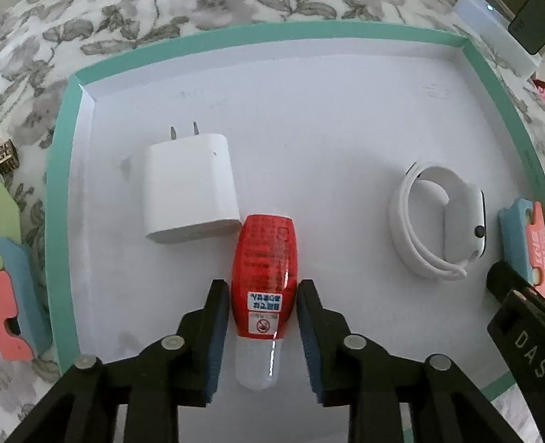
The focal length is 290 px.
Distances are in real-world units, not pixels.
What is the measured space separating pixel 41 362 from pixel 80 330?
5.3 centimetres

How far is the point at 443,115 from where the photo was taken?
0.167 m

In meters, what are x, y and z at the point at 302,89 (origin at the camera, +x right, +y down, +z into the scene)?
(0.019, -0.080, 0.164)

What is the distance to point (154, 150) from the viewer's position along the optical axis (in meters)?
0.121

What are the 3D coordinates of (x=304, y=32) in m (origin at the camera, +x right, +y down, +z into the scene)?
(0.021, -0.118, 0.153)

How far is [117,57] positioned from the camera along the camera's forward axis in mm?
135

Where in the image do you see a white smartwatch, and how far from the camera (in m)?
[440, 221], 0.147 m

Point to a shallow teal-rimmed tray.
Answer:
[59, 192]

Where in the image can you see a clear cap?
[257,364]

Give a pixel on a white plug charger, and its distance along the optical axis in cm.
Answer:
[191, 192], 11.6 cm

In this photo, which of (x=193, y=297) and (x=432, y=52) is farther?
(x=432, y=52)

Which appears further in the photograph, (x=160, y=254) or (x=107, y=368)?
(x=160, y=254)

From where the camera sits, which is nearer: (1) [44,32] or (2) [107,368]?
(2) [107,368]

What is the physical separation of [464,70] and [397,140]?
112 millimetres

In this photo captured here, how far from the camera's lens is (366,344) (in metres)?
0.078

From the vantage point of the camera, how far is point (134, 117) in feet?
0.511

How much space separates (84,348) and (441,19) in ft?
1.288

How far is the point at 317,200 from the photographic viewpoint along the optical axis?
0.147 m

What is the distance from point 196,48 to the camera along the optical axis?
0.487ft

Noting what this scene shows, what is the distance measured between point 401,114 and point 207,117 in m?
0.121

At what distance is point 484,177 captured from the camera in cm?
15.7
